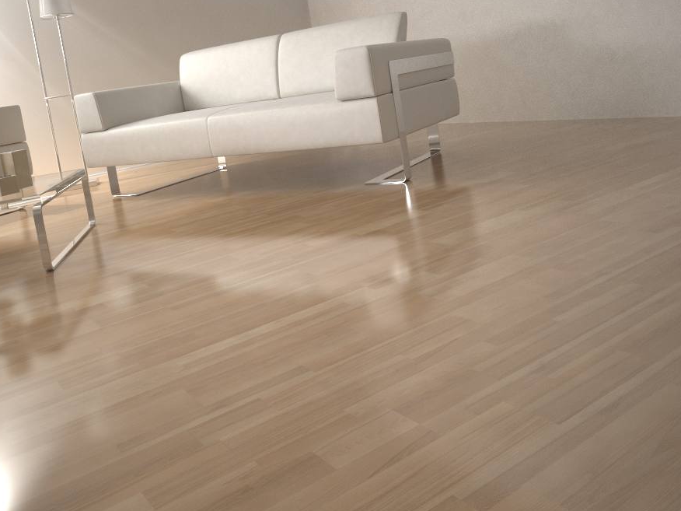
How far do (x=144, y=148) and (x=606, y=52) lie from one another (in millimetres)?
2531

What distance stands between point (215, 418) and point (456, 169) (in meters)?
2.03

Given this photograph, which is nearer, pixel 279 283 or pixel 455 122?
pixel 279 283

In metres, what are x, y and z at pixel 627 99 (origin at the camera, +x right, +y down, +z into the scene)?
(1.57, -0.84, 3.65)

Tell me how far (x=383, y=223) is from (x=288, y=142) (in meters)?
0.86

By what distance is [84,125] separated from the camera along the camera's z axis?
11.4ft

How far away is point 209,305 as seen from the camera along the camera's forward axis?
1.65 metres

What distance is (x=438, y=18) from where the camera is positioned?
15.0 ft

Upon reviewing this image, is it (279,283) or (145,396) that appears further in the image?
(279,283)

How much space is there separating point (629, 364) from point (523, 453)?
283 millimetres

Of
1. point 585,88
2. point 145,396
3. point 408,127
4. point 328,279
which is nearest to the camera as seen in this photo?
point 145,396

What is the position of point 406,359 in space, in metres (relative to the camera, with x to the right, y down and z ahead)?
(0.11, 0.17, 1.21)

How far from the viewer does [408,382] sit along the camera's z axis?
113cm

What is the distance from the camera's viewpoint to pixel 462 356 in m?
1.19

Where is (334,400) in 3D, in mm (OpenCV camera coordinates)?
(-9, 218, 1109)

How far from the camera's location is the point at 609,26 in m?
3.59

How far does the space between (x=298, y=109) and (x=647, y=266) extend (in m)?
1.68

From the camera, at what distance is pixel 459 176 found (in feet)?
9.07

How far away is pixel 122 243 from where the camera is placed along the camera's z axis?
2486 millimetres

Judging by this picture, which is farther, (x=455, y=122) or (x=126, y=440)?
(x=455, y=122)

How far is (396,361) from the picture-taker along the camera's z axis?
1.21 meters

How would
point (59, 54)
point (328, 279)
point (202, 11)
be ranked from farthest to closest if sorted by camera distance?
point (202, 11) > point (59, 54) > point (328, 279)

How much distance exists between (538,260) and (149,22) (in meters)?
4.32
